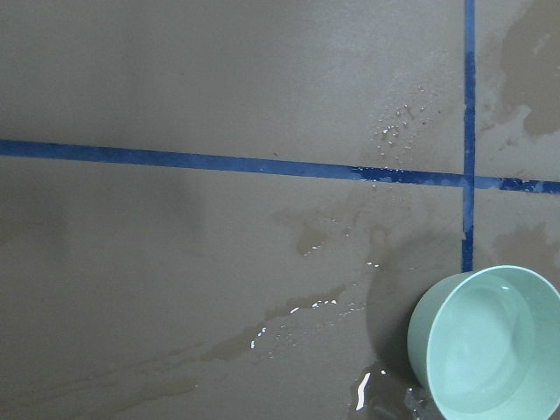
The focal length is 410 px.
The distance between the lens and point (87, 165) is 260 millimeters.
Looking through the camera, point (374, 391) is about 299 millimeters away.
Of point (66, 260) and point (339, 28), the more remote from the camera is point (339, 28).
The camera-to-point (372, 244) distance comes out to 302 millimeters.
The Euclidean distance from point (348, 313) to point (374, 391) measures 61 millimeters.
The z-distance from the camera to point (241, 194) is 282 millimeters.
